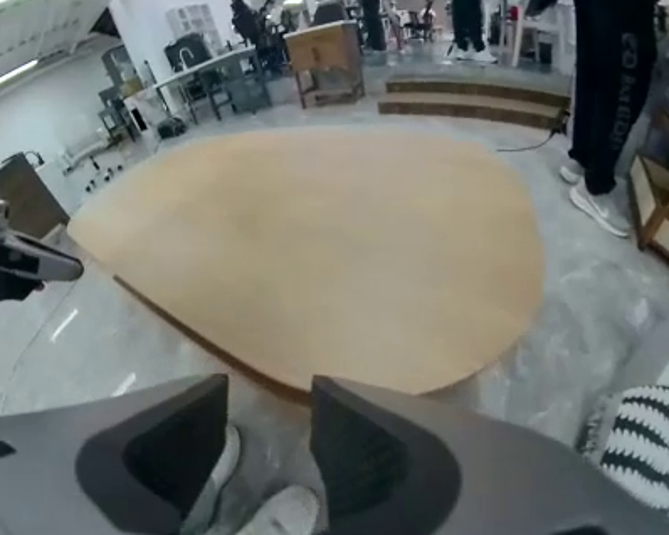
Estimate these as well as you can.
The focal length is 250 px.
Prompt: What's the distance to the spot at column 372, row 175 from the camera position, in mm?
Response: 348 millimeters.

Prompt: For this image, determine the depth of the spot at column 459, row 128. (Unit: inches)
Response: 61.2 inches.

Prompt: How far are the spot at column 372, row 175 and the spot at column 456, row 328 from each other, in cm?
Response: 23.6 centimeters.

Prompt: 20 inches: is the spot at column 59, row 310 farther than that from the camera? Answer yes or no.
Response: Yes.

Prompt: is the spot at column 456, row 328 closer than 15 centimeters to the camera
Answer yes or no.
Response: No.

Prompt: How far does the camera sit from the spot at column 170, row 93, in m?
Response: 2.985 meters.

